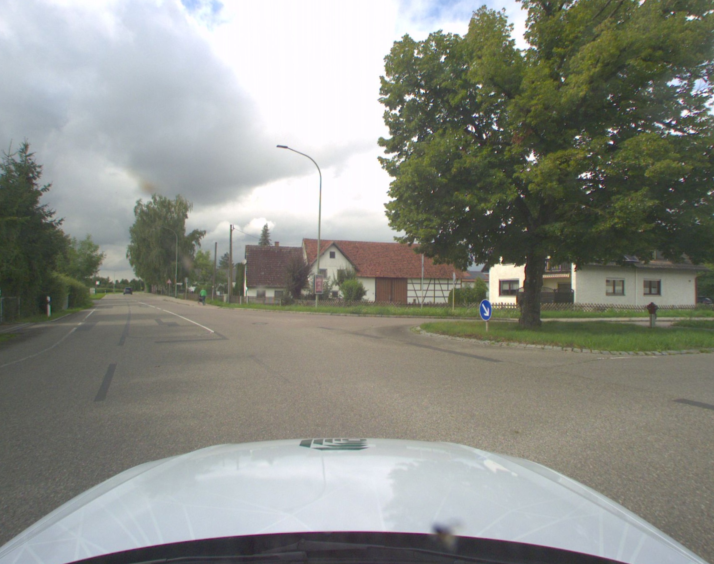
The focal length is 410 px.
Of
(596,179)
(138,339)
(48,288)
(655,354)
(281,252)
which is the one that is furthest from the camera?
(281,252)

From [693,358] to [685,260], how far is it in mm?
5909

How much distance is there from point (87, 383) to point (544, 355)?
8.80 meters

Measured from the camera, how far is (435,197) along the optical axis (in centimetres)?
1258

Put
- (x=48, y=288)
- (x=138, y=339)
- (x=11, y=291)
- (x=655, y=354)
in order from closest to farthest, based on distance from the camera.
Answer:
(x=655, y=354) < (x=138, y=339) < (x=11, y=291) < (x=48, y=288)

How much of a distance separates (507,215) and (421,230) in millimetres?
2811

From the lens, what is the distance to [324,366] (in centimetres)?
767

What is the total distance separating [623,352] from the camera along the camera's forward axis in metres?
9.67

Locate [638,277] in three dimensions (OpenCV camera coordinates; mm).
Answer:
(21685, -344, 33590)

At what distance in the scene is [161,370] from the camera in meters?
7.31

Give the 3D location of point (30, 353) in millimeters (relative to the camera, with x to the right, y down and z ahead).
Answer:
(-7892, 1710, 9271)

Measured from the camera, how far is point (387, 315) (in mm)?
22952

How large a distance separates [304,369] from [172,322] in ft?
43.1

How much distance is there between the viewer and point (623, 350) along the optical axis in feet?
32.4

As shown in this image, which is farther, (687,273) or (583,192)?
(687,273)

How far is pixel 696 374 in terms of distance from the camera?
7.24 meters

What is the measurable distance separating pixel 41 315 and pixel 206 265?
49118mm

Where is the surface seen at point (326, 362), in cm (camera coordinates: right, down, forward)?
(-66, 159, 816)

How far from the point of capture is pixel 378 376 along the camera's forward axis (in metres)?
6.89

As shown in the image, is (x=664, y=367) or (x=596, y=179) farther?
(x=596, y=179)

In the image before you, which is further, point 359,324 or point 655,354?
point 359,324

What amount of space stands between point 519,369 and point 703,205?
27.6 feet

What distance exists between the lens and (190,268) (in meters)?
77.0
